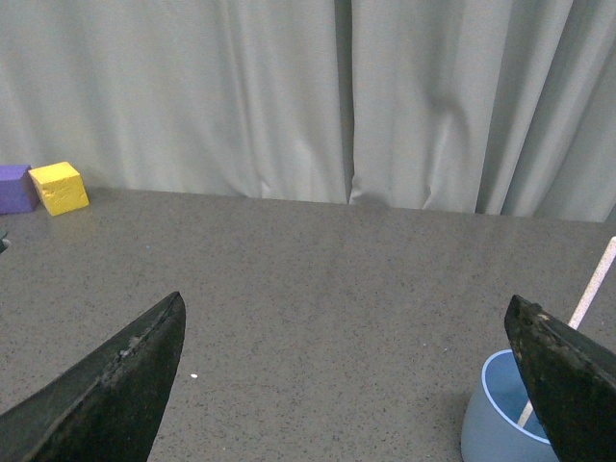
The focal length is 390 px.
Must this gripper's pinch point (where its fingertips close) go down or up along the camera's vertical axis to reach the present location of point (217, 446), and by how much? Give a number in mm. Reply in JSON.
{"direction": "down", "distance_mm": 162}

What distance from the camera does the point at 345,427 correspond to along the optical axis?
13.62 inches

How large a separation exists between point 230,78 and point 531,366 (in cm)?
60.4

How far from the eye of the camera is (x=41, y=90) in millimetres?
612

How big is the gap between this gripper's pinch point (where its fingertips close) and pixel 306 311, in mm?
375

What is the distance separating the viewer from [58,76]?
0.60 metres

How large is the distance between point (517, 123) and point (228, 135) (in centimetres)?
46.9

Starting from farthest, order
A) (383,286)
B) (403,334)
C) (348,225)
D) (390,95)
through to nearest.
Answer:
(348,225) > (390,95) > (383,286) > (403,334)

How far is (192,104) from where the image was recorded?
61.9 centimetres

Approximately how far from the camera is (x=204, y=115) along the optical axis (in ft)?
2.07

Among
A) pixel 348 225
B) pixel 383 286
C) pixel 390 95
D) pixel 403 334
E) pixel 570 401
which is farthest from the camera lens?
pixel 348 225

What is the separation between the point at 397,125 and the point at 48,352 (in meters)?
0.56

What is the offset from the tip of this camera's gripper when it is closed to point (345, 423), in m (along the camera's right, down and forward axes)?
(0.024, 0.152, 0.248)

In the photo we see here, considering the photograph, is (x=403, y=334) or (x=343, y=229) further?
(x=343, y=229)

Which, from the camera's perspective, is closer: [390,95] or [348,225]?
[390,95]

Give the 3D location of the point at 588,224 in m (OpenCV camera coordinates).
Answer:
(0.507, -0.021, 0.688)

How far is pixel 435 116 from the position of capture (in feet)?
2.01

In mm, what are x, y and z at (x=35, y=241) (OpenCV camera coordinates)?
(-406, 7, 567)

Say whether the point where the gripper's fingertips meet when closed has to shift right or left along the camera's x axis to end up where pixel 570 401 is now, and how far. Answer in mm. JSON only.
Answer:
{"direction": "right", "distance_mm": 42}

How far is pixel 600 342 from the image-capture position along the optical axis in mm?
457

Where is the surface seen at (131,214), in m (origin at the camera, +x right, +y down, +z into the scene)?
(-0.298, -0.038, 0.647)

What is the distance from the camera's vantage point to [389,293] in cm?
50.7

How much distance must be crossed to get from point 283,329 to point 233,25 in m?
0.43

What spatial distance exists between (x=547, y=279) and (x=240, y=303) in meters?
0.44

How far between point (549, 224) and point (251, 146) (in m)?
0.55

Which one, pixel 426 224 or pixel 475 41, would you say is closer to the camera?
pixel 475 41

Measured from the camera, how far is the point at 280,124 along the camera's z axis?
24.72 inches
